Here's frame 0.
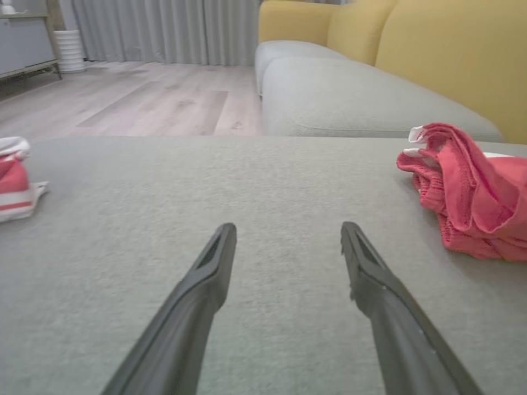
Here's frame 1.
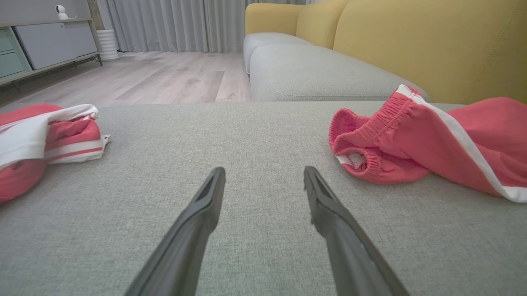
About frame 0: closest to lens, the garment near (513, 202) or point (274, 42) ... garment near (513, 202)
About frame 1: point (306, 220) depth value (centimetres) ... 17
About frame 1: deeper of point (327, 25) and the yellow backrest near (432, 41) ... point (327, 25)
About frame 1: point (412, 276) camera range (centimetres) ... 14
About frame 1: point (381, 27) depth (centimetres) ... 94
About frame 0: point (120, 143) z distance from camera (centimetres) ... 36
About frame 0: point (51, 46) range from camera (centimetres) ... 229
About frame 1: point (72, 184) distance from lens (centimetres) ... 20
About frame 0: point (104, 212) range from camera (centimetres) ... 23
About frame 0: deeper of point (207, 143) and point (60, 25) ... point (60, 25)
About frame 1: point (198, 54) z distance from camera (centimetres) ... 305
